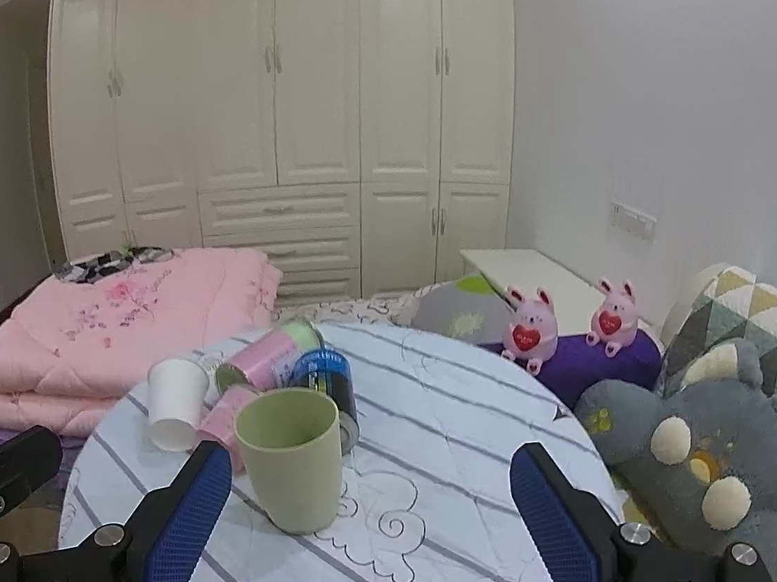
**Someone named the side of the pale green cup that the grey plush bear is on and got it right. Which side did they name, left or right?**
Right

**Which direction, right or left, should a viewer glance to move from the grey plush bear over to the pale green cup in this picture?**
Left

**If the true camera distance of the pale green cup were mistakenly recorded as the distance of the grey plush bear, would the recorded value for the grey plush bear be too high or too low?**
Too low

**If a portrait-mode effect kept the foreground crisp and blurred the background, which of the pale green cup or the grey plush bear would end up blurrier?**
The grey plush bear

